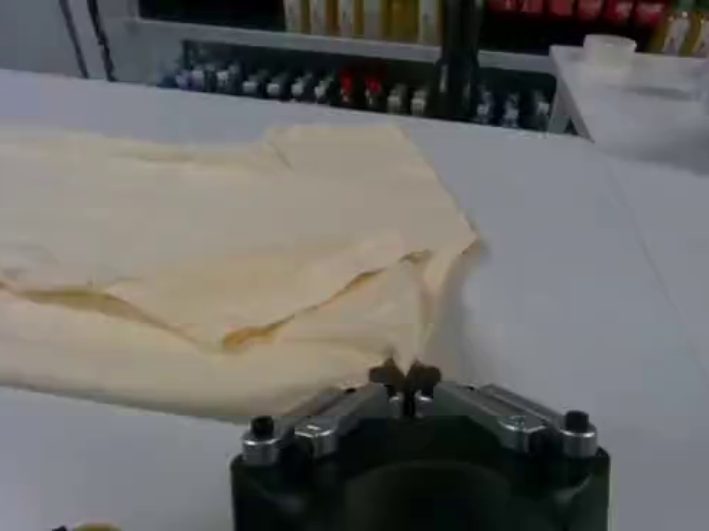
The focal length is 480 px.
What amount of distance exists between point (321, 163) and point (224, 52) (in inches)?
52.25

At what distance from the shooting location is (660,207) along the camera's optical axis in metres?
0.453

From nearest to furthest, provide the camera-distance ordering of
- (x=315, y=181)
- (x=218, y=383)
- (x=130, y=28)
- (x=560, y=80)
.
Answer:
(x=218, y=383) < (x=315, y=181) < (x=560, y=80) < (x=130, y=28)

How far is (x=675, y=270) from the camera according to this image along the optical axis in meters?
0.367

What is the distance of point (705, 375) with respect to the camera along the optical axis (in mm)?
278

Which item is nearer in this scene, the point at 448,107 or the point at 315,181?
the point at 315,181

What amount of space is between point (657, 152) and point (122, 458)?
0.640 meters

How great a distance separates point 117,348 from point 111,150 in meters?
0.298

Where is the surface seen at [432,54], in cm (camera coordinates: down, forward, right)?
(-55.9, 126.1, 20.8)

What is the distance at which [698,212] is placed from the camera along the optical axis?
0.447 m

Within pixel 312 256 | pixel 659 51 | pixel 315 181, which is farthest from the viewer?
pixel 659 51

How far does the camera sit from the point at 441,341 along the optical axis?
30.2 cm

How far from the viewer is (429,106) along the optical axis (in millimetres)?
1371

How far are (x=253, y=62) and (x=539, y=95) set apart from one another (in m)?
0.907

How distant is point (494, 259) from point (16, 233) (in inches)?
14.70

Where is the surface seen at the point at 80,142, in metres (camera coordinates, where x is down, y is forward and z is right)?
(-0.129, 0.526, -0.287)

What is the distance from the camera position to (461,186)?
1.563 feet

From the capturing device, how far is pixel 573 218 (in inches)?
16.95

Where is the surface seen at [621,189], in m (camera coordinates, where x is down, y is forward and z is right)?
(-0.080, 0.480, 0.280)

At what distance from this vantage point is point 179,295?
32.9 centimetres

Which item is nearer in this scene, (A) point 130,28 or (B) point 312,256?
(B) point 312,256

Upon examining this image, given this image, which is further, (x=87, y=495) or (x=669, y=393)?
(x=669, y=393)

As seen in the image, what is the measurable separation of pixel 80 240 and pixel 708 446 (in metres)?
0.439
